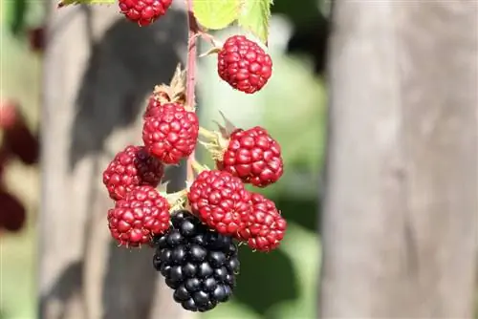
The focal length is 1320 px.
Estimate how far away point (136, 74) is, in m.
0.405
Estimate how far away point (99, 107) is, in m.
0.408
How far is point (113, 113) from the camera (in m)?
0.408
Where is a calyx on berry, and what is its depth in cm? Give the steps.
Position in the image: (217, 138)
Opposite edges: (212, 159), (227, 118)
Apparent size = √((227 − 212)² + (159 − 118)²) = 44 px
Real size ≈ 1.0 cm
Depth = focal length × real size ÷ apparent size = 1320 × 1.0 ÷ 44 = 30.0 cm
